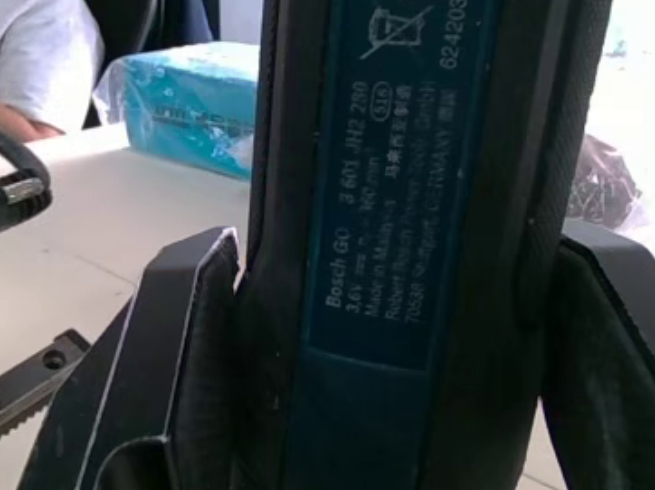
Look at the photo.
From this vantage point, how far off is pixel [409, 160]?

66 mm

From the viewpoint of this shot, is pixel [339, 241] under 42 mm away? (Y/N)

N

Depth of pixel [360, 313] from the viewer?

73 mm

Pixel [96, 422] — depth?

61 mm

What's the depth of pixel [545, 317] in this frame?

80 mm

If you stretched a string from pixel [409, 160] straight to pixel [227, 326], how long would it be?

32 mm

